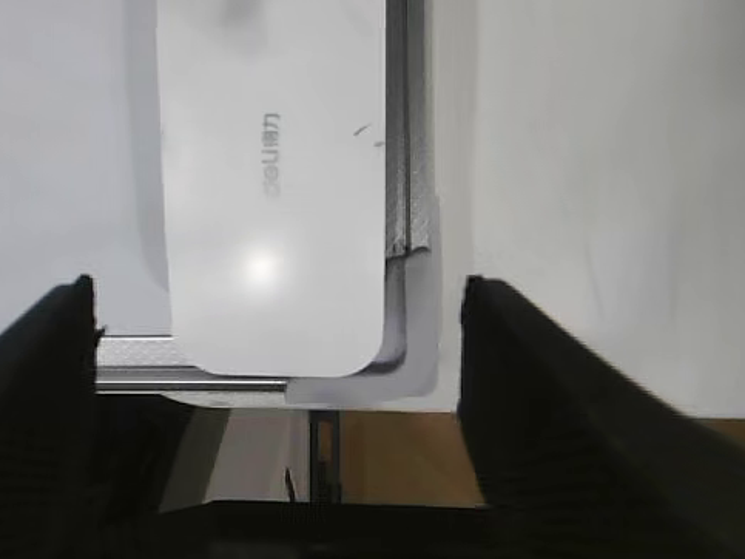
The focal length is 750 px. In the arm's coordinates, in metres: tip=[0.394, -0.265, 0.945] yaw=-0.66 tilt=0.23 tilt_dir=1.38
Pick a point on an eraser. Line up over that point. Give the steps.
Eraser: pixel (270, 141)
Spot straight below the gripper: (302, 192)
Gap right in the image: about -0.009 m
Gap up in the image: about 0.015 m
Image right, in the arm's axes = (cos(yaw), sin(yaw)) = (cos(-0.66), sin(-0.66)) = (0.790, -0.613)
Image up, in the arm's axes = (-sin(yaw), cos(yaw)) = (0.613, 0.790)
Move = gap right * image right + gap up * image up = -0.009 * (0.790, -0.613) + 0.015 * (0.613, 0.790) = (0.002, 0.017) m
Goal = tip + move = (0.394, -0.265) + (0.002, 0.017) = (0.396, -0.248) m
Length of the move = sqrt(0.002^2 + 0.017^2) = 0.017 m
Lined up to begin with (within 0.02 m)? 0.017 < 0.02, so yes
